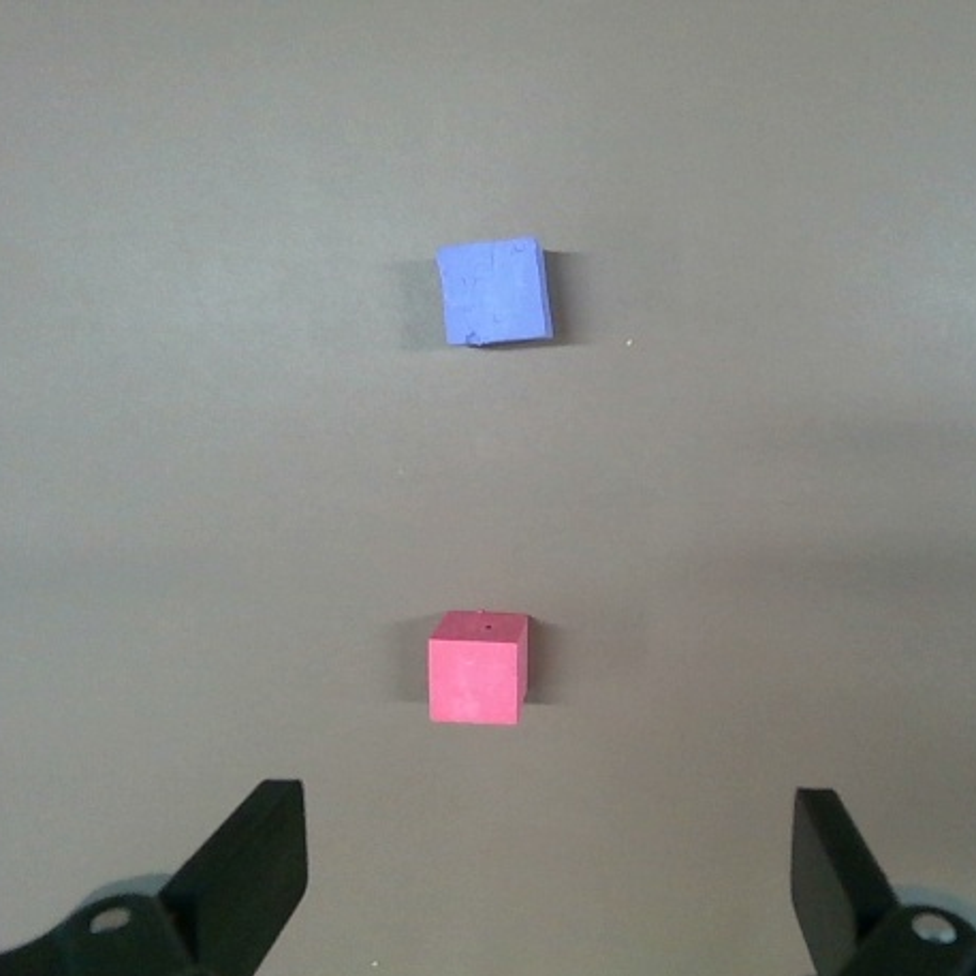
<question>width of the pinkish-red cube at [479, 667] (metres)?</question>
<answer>Probably around 0.067 metres.</answer>
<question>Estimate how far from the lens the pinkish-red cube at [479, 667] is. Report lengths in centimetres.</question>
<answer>Looks like 55.3 centimetres.</answer>
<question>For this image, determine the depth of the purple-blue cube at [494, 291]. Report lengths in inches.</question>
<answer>Maybe 19.8 inches.</answer>
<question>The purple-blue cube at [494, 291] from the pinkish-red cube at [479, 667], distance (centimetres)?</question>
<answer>My estimate is 24.3 centimetres.</answer>
